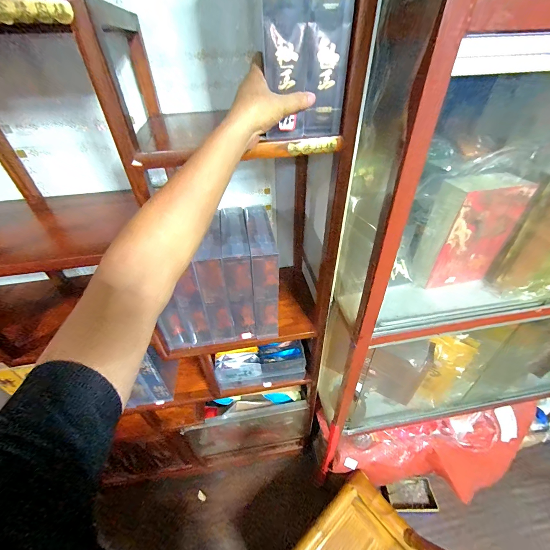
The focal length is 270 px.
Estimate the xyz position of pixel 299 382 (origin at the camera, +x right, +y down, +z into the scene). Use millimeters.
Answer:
(81, 360, 900)

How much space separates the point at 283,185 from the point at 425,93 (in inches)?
19.98

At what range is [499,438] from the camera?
1028mm

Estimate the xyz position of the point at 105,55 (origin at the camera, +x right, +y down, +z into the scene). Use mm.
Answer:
(-199, -256, 314)

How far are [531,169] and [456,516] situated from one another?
1494mm

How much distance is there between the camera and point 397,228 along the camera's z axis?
386 mm

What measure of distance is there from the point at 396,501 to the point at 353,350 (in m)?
1.113

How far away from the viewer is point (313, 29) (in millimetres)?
338

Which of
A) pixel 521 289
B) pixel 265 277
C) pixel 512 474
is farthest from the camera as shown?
pixel 512 474

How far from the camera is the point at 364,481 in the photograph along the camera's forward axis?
0.955m

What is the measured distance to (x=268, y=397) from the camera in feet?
3.470

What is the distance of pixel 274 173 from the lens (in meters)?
0.729

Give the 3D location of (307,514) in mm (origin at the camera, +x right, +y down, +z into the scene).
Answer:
(148, 1092, 1224)

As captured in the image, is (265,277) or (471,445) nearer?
(265,277)

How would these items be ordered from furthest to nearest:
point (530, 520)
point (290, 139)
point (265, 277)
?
1. point (530, 520)
2. point (265, 277)
3. point (290, 139)

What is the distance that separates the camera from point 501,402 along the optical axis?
95.7 cm

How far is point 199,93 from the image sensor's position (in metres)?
0.636

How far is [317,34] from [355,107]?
0.335 feet

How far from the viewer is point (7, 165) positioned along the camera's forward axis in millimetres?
594

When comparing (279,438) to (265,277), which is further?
(279,438)

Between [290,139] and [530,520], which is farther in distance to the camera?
[530,520]

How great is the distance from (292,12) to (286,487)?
1653 millimetres

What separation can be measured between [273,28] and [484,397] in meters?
1.218
